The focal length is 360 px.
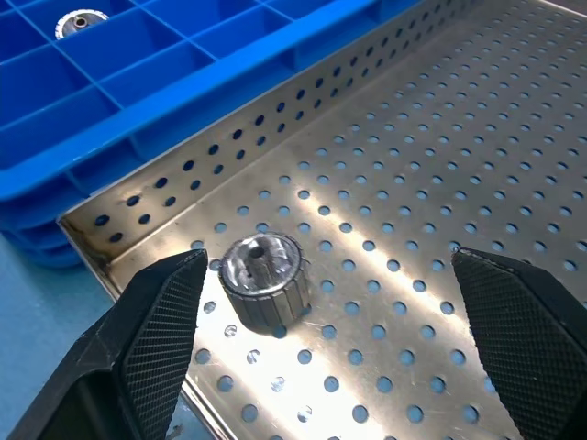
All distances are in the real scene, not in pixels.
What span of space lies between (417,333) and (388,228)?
59mm

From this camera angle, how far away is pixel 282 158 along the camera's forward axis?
0.229 metres

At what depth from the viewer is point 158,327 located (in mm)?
70

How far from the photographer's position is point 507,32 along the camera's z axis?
1.009 ft

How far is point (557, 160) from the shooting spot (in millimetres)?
230

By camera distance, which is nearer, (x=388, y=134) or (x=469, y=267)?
(x=469, y=267)

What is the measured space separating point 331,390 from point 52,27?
11.34 inches

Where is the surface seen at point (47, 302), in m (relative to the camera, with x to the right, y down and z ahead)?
(-0.119, 0.042, 0.178)

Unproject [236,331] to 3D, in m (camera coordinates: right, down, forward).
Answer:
(-0.024, 0.054, 0.171)

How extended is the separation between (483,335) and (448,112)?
20.5cm

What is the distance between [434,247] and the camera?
0.196 meters

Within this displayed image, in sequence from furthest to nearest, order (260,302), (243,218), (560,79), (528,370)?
1. (560,79)
2. (243,218)
3. (260,302)
4. (528,370)

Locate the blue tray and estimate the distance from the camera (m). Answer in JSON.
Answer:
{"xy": [156, 114], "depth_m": 0.156}

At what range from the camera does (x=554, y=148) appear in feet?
0.774

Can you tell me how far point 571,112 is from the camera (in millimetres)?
255

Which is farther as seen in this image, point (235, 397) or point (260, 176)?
point (260, 176)

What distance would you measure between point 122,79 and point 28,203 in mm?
92

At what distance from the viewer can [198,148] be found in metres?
0.182
